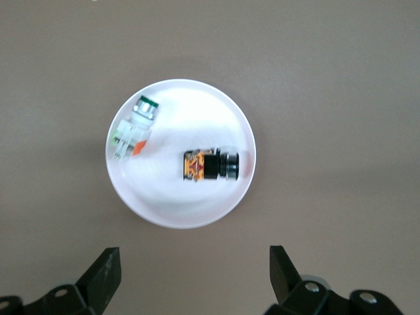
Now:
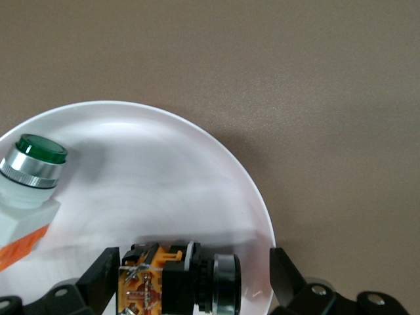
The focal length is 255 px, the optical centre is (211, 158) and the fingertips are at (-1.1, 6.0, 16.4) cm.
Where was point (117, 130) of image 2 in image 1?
[180, 93]
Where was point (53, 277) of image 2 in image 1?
[148, 166]
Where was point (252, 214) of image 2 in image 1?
[245, 135]
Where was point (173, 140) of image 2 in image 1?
[208, 99]
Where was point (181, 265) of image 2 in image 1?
[212, 154]
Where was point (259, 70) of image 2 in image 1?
[249, 62]
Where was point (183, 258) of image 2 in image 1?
[212, 152]
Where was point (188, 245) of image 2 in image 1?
[214, 149]
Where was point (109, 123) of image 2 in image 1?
[176, 90]
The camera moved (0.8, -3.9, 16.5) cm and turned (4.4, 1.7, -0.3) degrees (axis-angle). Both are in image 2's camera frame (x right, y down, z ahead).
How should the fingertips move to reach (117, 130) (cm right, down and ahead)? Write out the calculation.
Same point in image 1: (180, 93)
Lens distortion: small
Corrected for the turn = (180, 93) rotated by (-4.4, -1.7, 0.3) degrees = (173, 113)
Disparity in x = 173 - 117 = 56 px
Pixels from centre = 173 - 211 = -38 px
Depth = (focal length * move right - pixels from centre * move ahead) / disparity = (255 * 0.8 - (-38) * 16.5) / 56 = (204 - (-627)) / 56 = 831 / 56 = 14.8 cm
Right of the camera = (x - centre x) * depth / focal length = (117 - 211) * 14.8 / 255 = -5.5 cm
Down from the camera = (y - centre y) * depth / focal length = (130 - 158) * 14.8 / 255 = -1.6 cm
From the fingertips = (right, down, depth) - fingertips = (-5.5, -1.6, 14.8) - (-1.1, 6.0, 16.4) = (-4.4, -7.6, -1.6) cm
Between the fingers? no
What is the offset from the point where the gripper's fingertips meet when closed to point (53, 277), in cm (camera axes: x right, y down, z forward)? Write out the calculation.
Same point in image 1: (148, 166)
Lens distortion: small
Corrected for the turn = (148, 166) rotated by (-4.4, -1.7, 0.3) degrees = (139, 185)
Disparity in y = 185 - 277 = -92 px
Pixels from centre = 185 - 158 = 27 px
Depth = (focal length * move down - pixels from centre * move ahead) / disparity = (255 * (-3.9) - 27 * 16.5) / (-92) = (-994.5 - 445.5) / (-92) = -1440 / (-92) = 15.7 cm
Right of the camera ~ -9.9 cm
Down from the camera ~ 7.4 cm
From the fingertips = (right, down, depth) - fingertips = (-9.9, 7.4, 15.7) - (-1.1, 6.0, 16.4) = (-8.8, 1.4, -0.7) cm
Between the fingers? no
